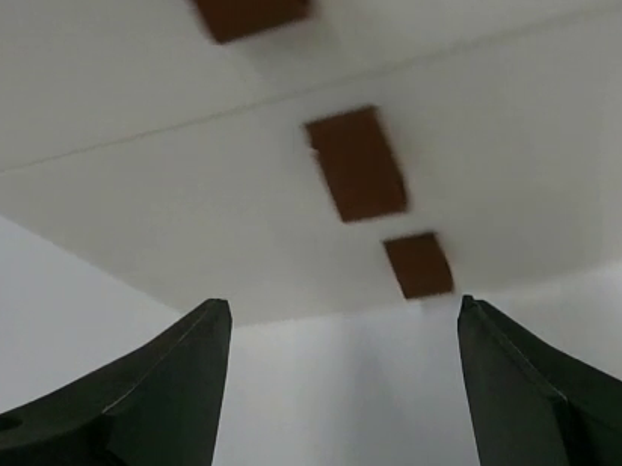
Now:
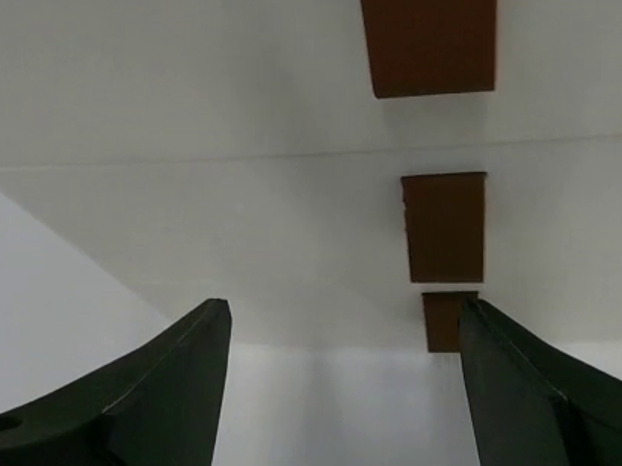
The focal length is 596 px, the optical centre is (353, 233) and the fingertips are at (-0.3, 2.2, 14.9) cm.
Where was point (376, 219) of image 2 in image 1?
[297, 171]
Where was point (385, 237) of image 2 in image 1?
[315, 190]
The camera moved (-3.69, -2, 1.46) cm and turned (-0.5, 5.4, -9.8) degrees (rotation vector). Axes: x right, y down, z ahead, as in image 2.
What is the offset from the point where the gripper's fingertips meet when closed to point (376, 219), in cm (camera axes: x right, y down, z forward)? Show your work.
Same point in image 1: (297, 171)
Lens distortion: small
With the camera's turn undone = (297, 171) rotated by (0.5, -5.4, 9.8) degrees = (252, 151)
Parallax in x = 252 − 376 = -124 px
Pixels from centre = 252 − 353 = -101 px
Depth = (focal length × move right − pixels from centre × move ahead) ÷ parallax = (596 × (-3.69) − (-101) × 1.46) ÷ (-124) = (-2199.24 − (-147.46)) ÷ (-124) = -2051.78 ÷ (-124) = 16.5 cm
Right of the camera = (x − centre x) × depth ÷ focal length = (376 − 353) × 16.5 ÷ 596 = 0.6 cm
Down from the camera = (y − centre y) × depth ÷ focal length = (219 − 233) × 16.5 ÷ 596 = -0.4 cm
From the fingertips = (right, down, depth) − fingertips = (0.6, -0.4, 16.5) − (-0.3, 2.2, 14.9) = (0.9, -2.6, 1.6) cm
Between the fingers? no
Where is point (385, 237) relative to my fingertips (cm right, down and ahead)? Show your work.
Same point in image 1: (315, 190)
Lens distortion: small
With the camera's turn undone = (315, 190) rotated by (0.5, -5.4, 9.8) degrees = (267, 174)
Parallax in x = 267 − 385 = -118 px
Pixels from centre = 267 − 353 = -86 px
Depth = (focal length × move right − pixels from centre × move ahead) ÷ parallax = (596 × (-3.69) − (-86) × 1.46) ÷ (-118) = (-2199.24 − (-125.56)) ÷ (-118) = -2073.68 ÷ (-118) = 17.6 cm
Right of the camera = (x − centre x) × depth ÷ focal length = (385 − 353) × 17.6 ÷ 596 = 0.9 cm
Down from the camera = (y − centre y) × depth ÷ focal length = (237 − 233) × 17.6 ÷ 596 = 0.1 cm
From the fingertips = (right, down, depth) − fingertips = (0.9, 0.1, 17.6) − (-0.3, 2.2, 14.9) = (1.2, -2.1, 2.7) cm
Between the fingers? no
